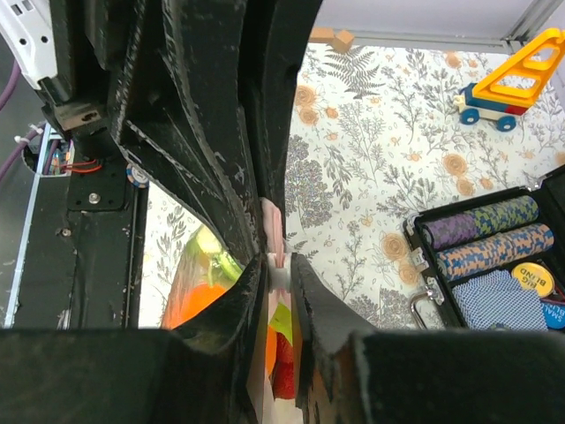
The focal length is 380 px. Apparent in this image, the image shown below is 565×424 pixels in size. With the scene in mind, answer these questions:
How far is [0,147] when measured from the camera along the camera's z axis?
0.511 m

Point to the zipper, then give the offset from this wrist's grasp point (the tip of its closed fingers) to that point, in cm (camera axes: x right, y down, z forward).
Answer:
(274,221), offset (-0.2, -1.6, -0.4)

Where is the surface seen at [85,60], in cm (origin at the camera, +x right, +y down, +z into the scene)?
(-6.6, -5.1, 12.7)

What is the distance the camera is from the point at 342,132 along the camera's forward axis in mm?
595

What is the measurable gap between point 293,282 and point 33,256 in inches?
17.74

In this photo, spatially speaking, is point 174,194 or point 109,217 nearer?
point 174,194

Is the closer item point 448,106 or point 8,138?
point 8,138

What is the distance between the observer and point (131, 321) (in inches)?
17.60

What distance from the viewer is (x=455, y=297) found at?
0.465 metres

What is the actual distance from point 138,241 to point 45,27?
251mm

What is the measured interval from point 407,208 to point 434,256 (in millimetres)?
92

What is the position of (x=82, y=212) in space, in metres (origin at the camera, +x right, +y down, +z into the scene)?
(-0.256, 0.001, 0.486)

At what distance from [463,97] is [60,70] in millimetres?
631

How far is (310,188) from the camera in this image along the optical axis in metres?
0.547

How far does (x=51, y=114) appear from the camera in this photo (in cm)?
41.3

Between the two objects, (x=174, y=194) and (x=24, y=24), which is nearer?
(x=174, y=194)

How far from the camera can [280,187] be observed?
0.144m

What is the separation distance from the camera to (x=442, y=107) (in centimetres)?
64.2
